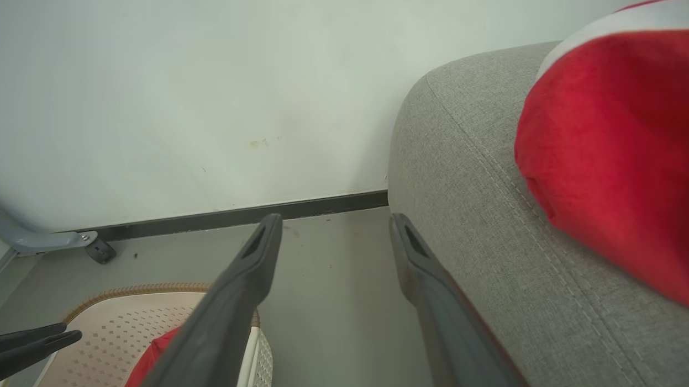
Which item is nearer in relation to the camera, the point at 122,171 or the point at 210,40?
the point at 210,40

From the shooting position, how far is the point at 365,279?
50.8 cm

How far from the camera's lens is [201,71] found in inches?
16.81

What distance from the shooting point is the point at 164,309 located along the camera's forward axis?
37.2cm

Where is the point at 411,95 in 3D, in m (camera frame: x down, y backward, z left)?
(-0.132, -0.374, -0.090)

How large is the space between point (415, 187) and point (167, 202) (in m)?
0.562

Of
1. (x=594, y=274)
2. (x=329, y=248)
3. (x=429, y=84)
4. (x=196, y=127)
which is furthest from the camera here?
(x=329, y=248)

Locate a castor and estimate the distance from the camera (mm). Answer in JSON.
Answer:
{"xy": [100, 250], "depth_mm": 594}

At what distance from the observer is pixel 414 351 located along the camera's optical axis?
403 mm

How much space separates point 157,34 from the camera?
0.392 meters

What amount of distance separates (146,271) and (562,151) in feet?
2.438

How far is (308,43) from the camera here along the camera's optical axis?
0.407 m

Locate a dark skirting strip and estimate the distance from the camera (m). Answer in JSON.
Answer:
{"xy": [240, 215], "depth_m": 0.626}

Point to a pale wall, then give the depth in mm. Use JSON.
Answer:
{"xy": [213, 94], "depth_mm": 452}

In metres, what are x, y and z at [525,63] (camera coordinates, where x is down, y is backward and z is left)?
(-0.134, -0.280, -0.187)

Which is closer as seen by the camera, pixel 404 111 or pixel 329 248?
pixel 404 111

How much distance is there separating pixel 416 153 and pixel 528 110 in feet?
0.533

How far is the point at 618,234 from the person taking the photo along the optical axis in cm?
11.0

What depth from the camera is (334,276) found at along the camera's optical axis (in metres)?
0.522

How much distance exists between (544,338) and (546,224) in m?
0.063
